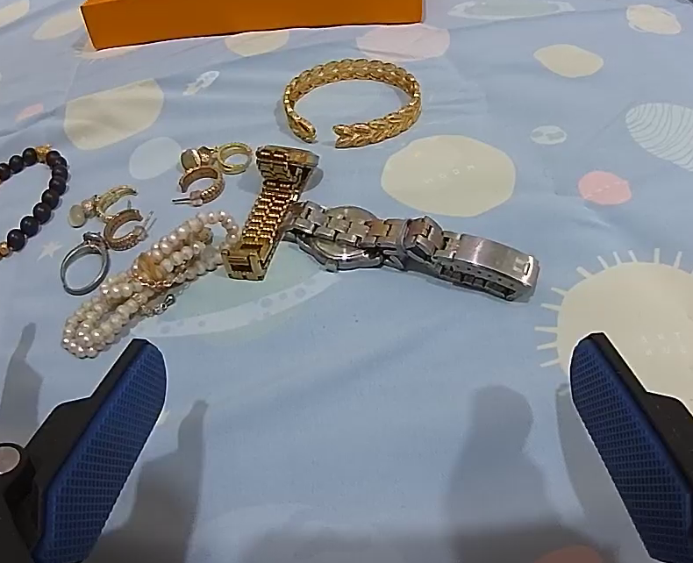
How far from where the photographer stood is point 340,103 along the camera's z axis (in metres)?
0.229

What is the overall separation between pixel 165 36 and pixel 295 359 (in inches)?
9.06

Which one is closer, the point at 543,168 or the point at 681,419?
the point at 681,419

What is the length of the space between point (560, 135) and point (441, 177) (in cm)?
5.6

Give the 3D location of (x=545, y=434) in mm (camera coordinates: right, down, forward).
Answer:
(51, 41, 132)

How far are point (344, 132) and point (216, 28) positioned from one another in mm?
135

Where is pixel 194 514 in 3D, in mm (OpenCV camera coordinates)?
(-39, 62, 129)

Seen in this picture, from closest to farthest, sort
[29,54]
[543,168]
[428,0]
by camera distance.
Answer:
[543,168]
[428,0]
[29,54]

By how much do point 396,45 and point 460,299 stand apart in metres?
0.157

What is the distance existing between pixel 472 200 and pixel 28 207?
0.613ft

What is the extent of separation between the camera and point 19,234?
19.3 cm

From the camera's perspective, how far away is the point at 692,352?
5.39 inches

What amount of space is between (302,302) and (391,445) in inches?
2.07

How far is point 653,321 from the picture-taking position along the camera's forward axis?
0.478 feet

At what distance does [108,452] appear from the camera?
3.50 inches

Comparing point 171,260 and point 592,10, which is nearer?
point 171,260

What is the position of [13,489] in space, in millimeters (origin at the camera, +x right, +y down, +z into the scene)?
(-50, 34, 68)

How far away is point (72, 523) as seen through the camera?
0.073 meters

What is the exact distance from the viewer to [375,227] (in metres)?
0.171

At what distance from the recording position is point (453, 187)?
0.620ft

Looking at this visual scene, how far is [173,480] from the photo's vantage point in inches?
5.30

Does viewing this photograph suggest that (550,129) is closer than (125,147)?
Yes

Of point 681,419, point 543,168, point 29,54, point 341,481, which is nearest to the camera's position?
point 681,419
